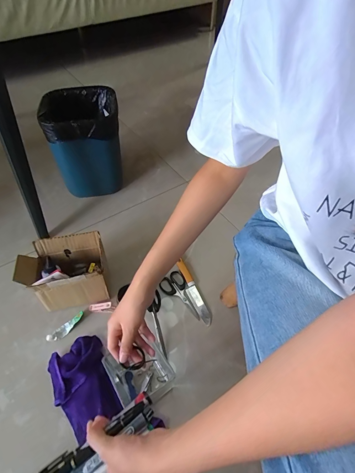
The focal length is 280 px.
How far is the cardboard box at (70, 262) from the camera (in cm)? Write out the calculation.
Edge pixels: (12, 278), (106, 265)
Actual size ≈ 21.6 cm
Apparent size = √((106 - 12)² + (278 - 265)²) = 95 px
Distance = focal length × actual size / apparent size = 280 × 21.6 / 95 = 63.7 cm
